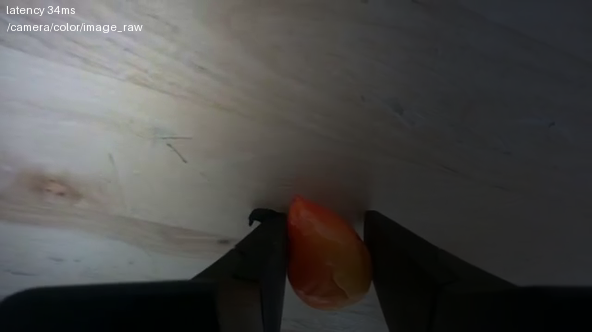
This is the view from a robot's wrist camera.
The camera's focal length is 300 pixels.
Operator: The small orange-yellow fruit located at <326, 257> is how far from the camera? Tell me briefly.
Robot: Depth: 3.5 in.
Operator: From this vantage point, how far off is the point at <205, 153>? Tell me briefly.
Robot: 3.6 in, roughly.
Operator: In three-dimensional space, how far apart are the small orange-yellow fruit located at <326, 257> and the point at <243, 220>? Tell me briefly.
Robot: It's about 1.3 in.
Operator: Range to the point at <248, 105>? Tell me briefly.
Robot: It's about 3.4 in away.
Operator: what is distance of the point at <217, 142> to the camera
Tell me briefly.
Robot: Roughly 3.5 in.
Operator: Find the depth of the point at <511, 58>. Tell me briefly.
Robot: Close to 3.4 in.
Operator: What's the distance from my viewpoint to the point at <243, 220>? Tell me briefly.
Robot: It's about 4.1 in away.
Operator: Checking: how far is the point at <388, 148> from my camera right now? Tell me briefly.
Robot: Its depth is about 3.8 in.
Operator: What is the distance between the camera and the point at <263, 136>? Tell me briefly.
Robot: Estimated at 3.6 in.
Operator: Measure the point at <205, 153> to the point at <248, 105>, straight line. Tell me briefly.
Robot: About 0.8 in, straight-line.
